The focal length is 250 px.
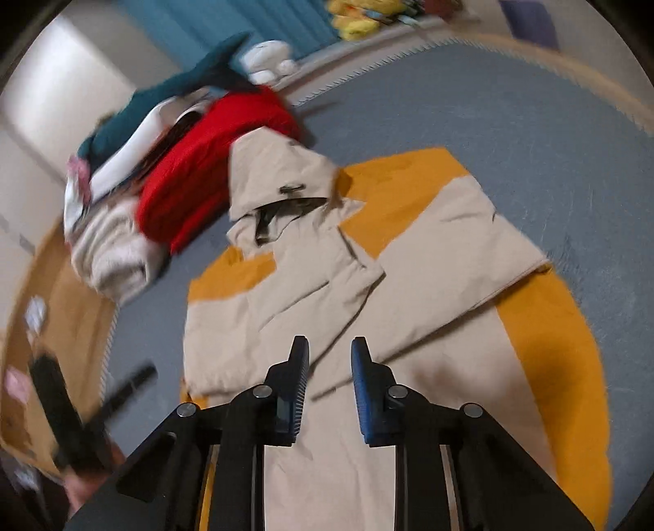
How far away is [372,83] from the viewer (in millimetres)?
665

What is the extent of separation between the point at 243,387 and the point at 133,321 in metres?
0.754

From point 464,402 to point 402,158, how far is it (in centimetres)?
36.4

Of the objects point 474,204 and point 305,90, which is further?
point 305,90

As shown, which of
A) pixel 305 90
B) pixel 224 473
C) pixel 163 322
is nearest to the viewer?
pixel 224 473

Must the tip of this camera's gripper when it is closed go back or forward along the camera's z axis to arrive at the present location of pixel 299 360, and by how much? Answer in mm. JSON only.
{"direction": "back", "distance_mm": 29}

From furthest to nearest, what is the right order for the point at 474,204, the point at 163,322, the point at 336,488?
the point at 163,322 → the point at 474,204 → the point at 336,488

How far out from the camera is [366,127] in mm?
515

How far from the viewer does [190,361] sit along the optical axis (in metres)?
0.381

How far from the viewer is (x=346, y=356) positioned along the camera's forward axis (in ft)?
0.846

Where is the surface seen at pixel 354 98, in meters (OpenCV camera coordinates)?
(0.083, -0.567, 0.657)

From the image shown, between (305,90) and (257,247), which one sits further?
(305,90)

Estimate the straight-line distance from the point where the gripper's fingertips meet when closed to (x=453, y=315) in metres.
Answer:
0.135

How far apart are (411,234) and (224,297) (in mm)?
324

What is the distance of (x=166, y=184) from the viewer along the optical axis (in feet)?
1.714

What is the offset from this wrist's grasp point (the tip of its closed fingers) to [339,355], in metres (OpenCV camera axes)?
(0.011, 0.050, 0.133)

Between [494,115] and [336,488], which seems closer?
[336,488]

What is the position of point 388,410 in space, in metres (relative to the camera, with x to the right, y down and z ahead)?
(0.020, 0.045, 0.074)

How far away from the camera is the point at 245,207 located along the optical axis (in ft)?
1.458

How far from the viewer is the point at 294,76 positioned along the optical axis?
2.564 feet

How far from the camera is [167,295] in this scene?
0.643 meters

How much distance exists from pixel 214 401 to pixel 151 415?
302 mm

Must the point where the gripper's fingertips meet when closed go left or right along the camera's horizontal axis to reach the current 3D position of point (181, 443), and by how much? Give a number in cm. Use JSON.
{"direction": "left", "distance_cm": 4.4}

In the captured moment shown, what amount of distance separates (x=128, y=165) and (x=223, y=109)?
362 millimetres

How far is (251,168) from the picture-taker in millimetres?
432

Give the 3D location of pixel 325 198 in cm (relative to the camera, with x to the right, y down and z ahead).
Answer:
(-0.5, -12.0, 38.0)

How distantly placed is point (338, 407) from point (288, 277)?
19.6cm
